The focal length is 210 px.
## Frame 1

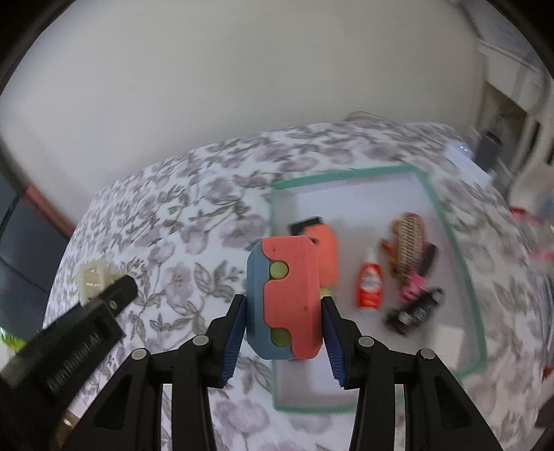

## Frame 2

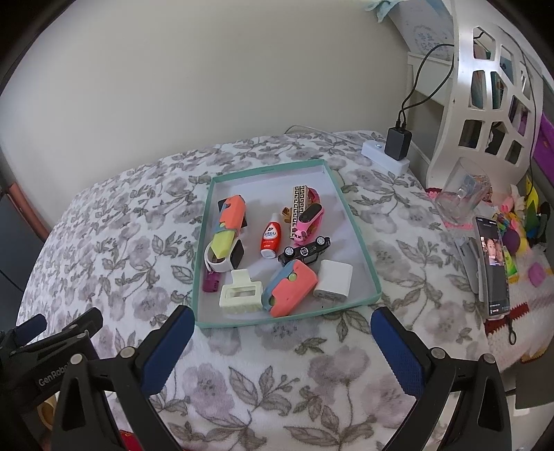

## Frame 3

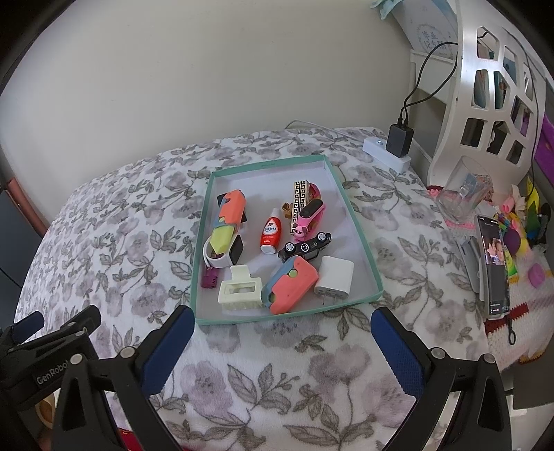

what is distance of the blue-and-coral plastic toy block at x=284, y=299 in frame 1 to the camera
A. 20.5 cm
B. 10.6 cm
B
